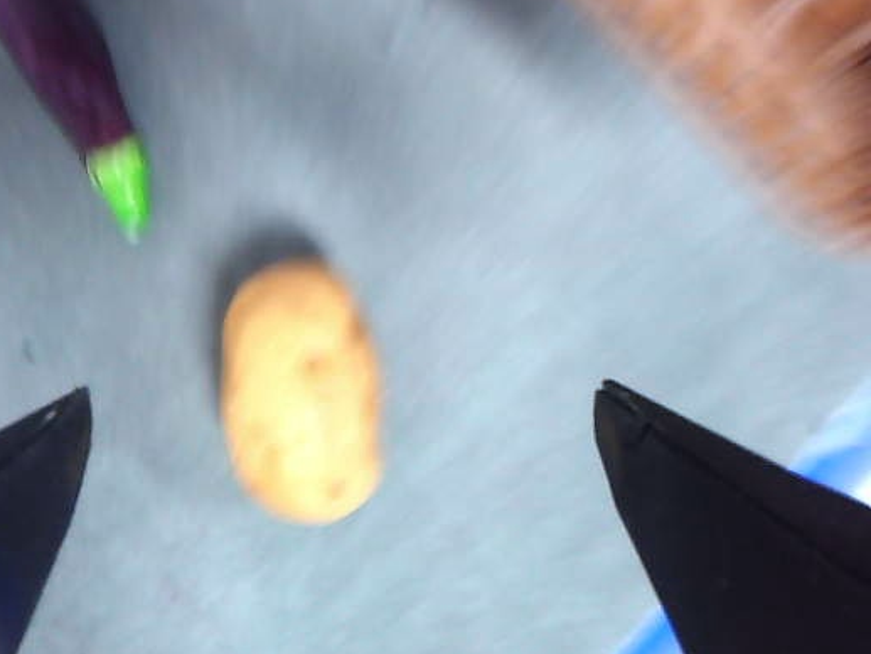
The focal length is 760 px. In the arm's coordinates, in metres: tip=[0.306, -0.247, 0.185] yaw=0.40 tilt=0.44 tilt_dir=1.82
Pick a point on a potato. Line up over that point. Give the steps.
Potato: pixel (300, 398)
Going straight down, the gripper lands at: (321, 364)
Offset right in the image: about -0.007 m
Offset up in the image: about -0.010 m
Image right, in the arm's axes = (cos(yaw), sin(yaw)) = (cos(0.40), sin(0.40)) = (0.921, 0.389)
Image up, in the arm's axes = (-sin(yaw), cos(yaw)) = (-0.389, 0.921)
Move = offset right * image right + offset up * image up = -0.007 * (0.921, 0.389) + (-0.010) * (-0.389, 0.921) = (-0.003, -0.012) m
Goal = tip + move = (0.306, -0.247) + (-0.003, -0.012) = (0.303, -0.259) m
Distance to move = sqrt((-0.003)^2 + (-0.012)^2) = 0.012 m
Lined up to begin with (within 0.02 m)? 0.012 < 0.02, so yes
